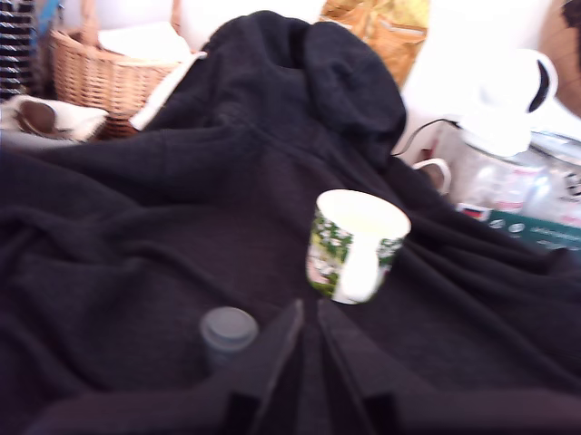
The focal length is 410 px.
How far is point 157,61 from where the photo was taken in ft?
1.675

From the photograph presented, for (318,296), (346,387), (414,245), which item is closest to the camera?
(346,387)

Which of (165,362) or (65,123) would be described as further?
(65,123)

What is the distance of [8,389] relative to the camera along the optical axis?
0.235 m

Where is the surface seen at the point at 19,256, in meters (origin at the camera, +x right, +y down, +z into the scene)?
(-0.205, 0.031, 0.309)

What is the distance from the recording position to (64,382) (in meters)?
0.244

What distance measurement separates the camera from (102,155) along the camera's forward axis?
39.7cm

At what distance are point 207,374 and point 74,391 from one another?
0.078 m

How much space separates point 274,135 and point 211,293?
0.228 metres

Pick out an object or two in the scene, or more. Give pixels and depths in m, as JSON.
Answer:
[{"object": "black blanket", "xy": [137, 227], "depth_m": 0.375}]

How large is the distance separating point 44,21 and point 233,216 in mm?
366

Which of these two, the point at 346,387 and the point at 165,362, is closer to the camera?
the point at 346,387

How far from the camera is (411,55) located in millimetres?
595

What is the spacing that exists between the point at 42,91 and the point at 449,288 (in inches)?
21.90

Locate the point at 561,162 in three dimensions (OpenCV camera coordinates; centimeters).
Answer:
(35.8, -7.2, 55.2)

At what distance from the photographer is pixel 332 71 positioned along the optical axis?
1.696 feet

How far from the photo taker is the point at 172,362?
0.276 metres

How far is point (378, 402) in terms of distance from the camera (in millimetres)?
71
